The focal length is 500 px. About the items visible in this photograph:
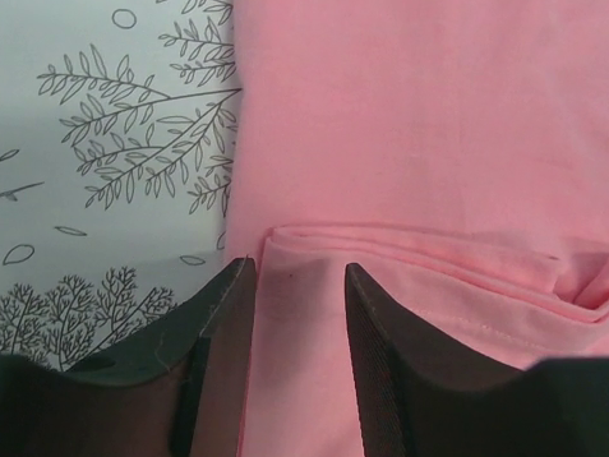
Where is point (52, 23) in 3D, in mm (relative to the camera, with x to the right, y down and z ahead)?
(-70, -57, 136)

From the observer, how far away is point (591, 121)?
0.670ft

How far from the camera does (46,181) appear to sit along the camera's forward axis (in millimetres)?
141

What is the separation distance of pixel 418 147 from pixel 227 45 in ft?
0.241

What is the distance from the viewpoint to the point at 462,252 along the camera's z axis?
175 millimetres

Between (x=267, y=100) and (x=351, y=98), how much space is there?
2.9cm

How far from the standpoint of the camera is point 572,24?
0.644ft

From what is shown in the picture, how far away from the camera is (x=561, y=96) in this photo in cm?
19.7

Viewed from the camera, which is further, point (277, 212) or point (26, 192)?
point (277, 212)

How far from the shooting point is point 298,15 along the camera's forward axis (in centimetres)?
15.6

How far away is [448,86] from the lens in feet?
0.584

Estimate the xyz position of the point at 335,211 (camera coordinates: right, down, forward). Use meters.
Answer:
(0.010, -0.006, 0.168)

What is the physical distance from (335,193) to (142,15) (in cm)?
8.0

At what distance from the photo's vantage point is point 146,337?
89 mm

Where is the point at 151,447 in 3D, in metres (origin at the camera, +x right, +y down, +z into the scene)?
(-0.017, 0.024, 0.056)

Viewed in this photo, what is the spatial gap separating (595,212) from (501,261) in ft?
0.216

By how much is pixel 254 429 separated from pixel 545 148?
5.99 inches

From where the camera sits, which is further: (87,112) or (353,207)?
(353,207)

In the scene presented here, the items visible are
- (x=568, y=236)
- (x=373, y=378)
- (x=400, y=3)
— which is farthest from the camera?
(x=568, y=236)

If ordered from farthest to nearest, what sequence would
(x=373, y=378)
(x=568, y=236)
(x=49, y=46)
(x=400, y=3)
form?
(x=568, y=236) > (x=400, y=3) > (x=49, y=46) > (x=373, y=378)

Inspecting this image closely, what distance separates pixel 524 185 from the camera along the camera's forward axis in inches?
7.71

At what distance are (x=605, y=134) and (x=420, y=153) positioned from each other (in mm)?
91

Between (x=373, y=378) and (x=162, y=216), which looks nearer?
(x=373, y=378)
